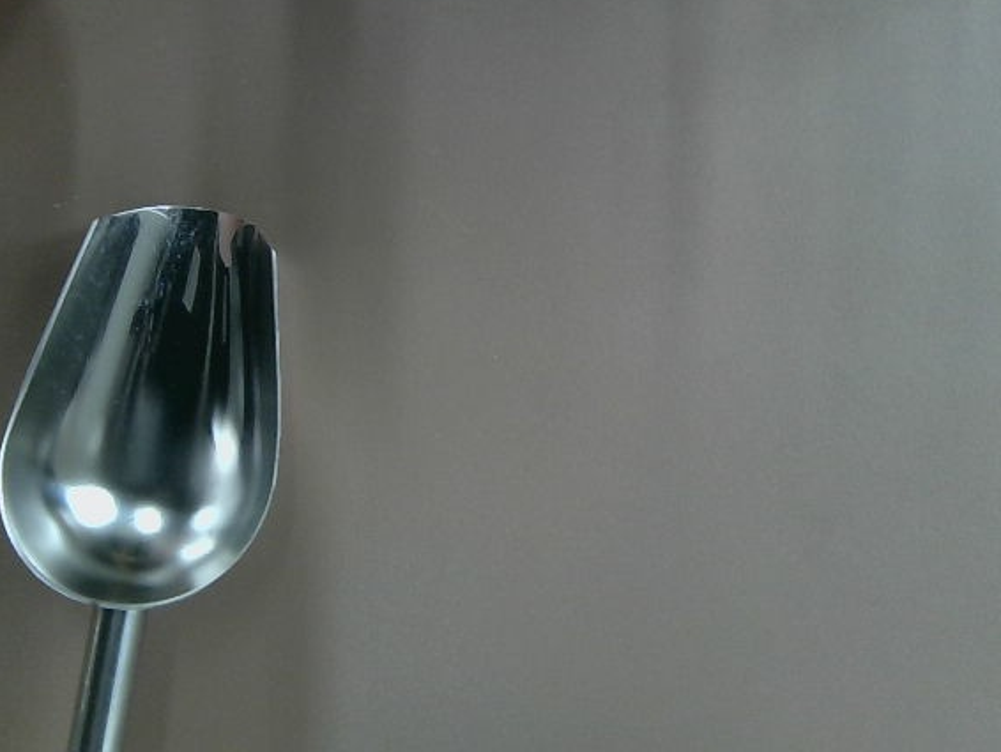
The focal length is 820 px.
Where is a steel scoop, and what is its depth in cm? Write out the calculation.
Position in the image: (147, 434)
Opposite edges: (6, 433), (263, 522)
Apparent size = sqrt((263 - 6)**2 + (522 - 433)**2) = 272 px
True size ~ 9.8 cm
Distance = focal length * true size / apparent size = 820 * 9.8 / 272 = 29.5 cm
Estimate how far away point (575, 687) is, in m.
0.340
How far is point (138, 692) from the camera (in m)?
0.336
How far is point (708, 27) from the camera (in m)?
0.330
